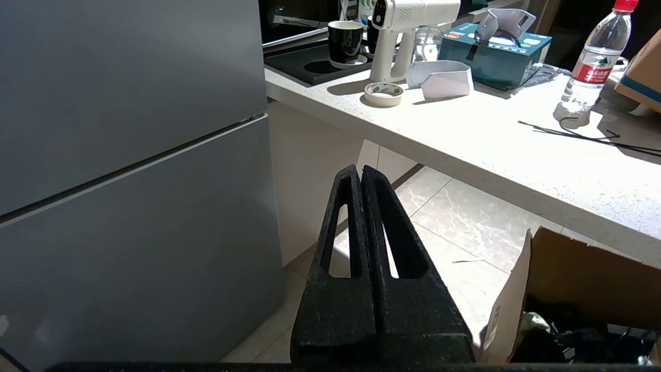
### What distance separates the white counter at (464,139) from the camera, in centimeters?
approx. 56.6 cm

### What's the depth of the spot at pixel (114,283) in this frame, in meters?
approx. 0.633 m

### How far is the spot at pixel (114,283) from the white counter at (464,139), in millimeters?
approx. 701 mm

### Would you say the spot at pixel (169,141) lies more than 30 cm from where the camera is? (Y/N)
Y

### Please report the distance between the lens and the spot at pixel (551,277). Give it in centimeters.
approx. 99.4 cm

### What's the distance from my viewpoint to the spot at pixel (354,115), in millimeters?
approx. 627 mm

